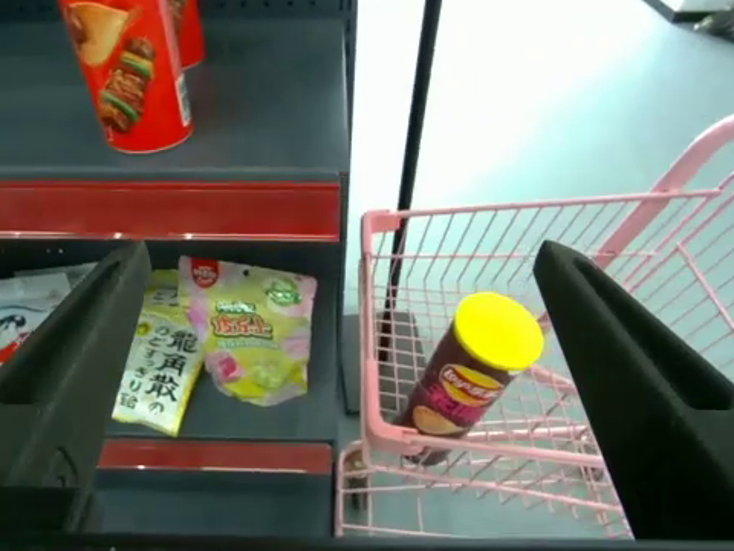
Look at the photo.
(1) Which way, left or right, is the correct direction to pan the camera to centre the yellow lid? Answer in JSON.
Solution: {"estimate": "right"}
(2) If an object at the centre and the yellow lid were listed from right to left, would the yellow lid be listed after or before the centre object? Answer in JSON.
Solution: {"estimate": "before"}
